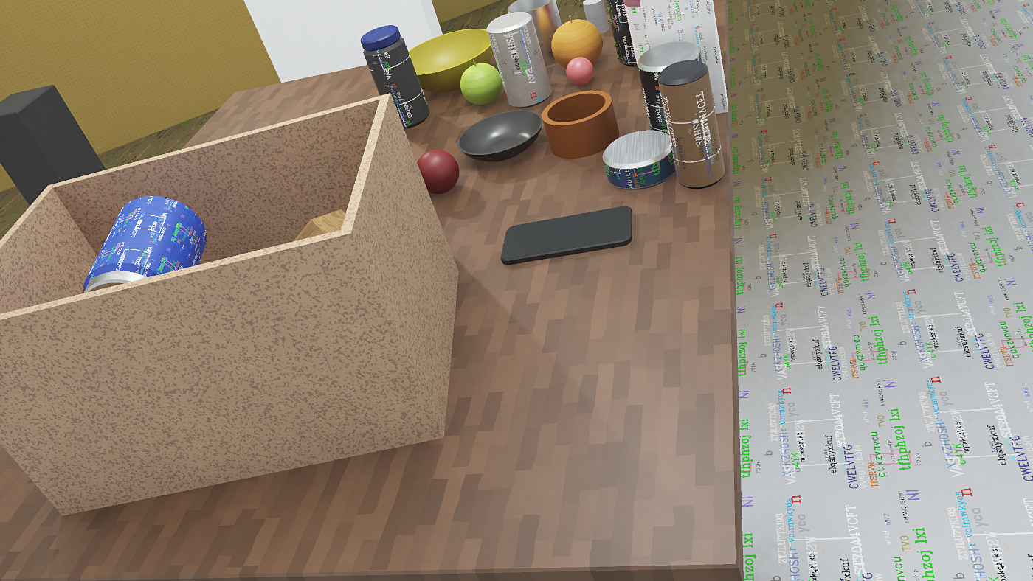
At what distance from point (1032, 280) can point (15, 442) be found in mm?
1884

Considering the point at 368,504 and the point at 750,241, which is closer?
the point at 368,504

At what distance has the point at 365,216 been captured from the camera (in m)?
0.713

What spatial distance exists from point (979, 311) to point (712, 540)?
58.33 inches

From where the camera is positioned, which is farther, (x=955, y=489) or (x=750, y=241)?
(x=750, y=241)

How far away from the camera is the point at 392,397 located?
0.764 m

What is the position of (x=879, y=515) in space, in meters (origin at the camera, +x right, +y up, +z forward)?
(0.623, -0.385, 1.540)

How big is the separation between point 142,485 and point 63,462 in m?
0.071

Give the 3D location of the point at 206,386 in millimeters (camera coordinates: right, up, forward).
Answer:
(-261, -81, 756)

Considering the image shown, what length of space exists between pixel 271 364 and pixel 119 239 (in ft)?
0.619

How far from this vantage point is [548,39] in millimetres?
1391

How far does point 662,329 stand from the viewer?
0.828 metres

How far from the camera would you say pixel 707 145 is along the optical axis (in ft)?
3.178

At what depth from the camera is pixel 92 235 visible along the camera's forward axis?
96.4cm

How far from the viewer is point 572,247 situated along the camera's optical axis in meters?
0.963

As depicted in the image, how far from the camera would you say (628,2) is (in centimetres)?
120.2

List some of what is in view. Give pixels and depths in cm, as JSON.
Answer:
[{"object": "cylinder", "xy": [596, 14], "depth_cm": 144.2}]

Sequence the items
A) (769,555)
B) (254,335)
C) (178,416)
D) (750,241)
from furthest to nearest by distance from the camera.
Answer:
(750,241) > (769,555) > (178,416) > (254,335)
